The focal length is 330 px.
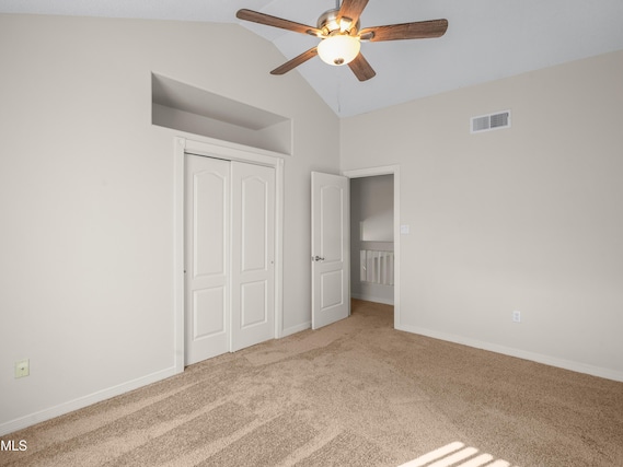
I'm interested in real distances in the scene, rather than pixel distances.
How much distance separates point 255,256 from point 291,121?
1651 mm

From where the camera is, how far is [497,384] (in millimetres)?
2744

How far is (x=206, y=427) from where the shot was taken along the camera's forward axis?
2.07 meters

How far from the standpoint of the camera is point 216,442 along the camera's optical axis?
6.33 feet

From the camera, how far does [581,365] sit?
301 cm

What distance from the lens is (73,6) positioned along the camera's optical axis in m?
2.14

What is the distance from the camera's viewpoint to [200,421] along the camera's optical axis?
213 cm

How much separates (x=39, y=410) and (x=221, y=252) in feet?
5.81

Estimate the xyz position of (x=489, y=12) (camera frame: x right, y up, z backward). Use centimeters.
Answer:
(150, 186, -280)

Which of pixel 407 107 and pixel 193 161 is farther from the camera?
pixel 407 107

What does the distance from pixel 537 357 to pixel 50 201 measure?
4.33m

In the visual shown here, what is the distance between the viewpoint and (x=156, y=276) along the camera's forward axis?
270cm

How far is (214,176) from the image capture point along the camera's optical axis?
318 cm

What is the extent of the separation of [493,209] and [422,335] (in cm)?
164

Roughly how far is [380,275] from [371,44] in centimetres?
349

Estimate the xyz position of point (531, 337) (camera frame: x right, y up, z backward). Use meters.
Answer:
(2.15, -1.02, -3.27)

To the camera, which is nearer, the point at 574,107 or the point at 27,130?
the point at 27,130

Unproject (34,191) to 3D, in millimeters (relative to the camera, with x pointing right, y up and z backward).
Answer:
(-1827, 275, -2093)

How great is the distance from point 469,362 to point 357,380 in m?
1.20

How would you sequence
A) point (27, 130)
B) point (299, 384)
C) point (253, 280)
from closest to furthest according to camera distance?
1. point (27, 130)
2. point (299, 384)
3. point (253, 280)

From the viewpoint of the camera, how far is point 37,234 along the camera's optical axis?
2107 mm

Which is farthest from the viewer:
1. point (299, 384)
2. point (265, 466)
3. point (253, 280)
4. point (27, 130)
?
point (253, 280)

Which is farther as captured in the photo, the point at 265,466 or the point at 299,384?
the point at 299,384
